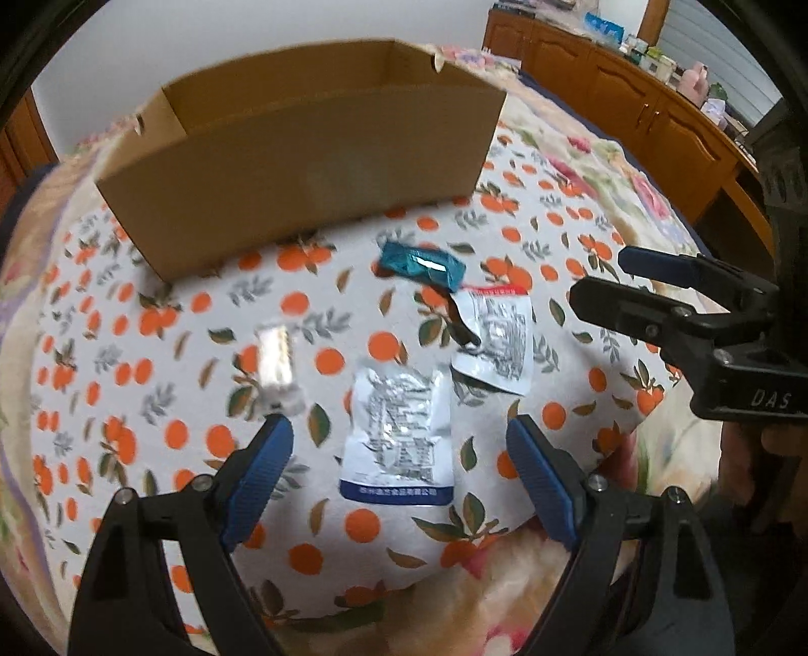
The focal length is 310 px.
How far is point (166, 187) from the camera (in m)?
0.14
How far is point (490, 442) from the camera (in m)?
0.18
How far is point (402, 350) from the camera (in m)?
0.21
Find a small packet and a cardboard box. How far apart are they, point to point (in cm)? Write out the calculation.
Small packet: pixel (397, 458), depth ≈ 16.4 cm
Cardboard box: pixel (253, 151), depth ≈ 15.3 cm
Gap in the image plane ≈ 20.5 cm
Depth gap = 16.4 − 15.3 = 1.1 cm
Straight-line distance = √(gap in the image plane² + depth gap²) = √(20.5² + 1.1²) = 20.5 cm
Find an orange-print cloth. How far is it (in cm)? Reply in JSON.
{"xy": [144, 383], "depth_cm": 17.2}
